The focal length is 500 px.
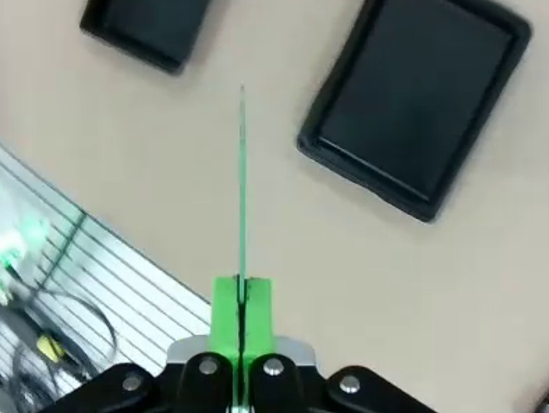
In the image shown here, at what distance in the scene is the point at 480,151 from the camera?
0.41m

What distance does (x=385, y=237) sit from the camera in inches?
17.96

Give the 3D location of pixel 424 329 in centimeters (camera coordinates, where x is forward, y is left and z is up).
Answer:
(46.0, -14.6, -12.0)

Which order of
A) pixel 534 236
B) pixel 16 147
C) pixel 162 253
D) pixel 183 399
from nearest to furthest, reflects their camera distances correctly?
pixel 183 399
pixel 534 236
pixel 162 253
pixel 16 147

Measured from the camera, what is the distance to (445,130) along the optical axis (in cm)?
41.8

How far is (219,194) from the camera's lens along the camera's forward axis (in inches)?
19.66

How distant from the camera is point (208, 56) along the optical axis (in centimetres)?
47.3

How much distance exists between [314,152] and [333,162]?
0.02 m

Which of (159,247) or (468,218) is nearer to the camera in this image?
(468,218)

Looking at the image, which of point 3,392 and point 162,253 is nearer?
point 162,253

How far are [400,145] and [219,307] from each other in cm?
33.6

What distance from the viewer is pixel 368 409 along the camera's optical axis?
3.80 inches

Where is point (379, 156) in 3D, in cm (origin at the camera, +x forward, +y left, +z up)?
(44.1, -9.5, 4.4)

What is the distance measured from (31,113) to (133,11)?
19.2cm

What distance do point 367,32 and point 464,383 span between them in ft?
1.14

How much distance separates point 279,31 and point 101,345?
590 millimetres

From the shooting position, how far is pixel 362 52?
0.42 metres

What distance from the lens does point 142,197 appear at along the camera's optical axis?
52.8 cm

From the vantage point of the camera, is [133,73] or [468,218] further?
[133,73]

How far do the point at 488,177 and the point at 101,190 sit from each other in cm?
40.9

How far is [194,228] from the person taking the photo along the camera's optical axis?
0.52 m

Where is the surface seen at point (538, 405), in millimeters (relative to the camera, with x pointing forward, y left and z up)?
(433, -271, -204)

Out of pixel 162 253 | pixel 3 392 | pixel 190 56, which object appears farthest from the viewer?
pixel 3 392
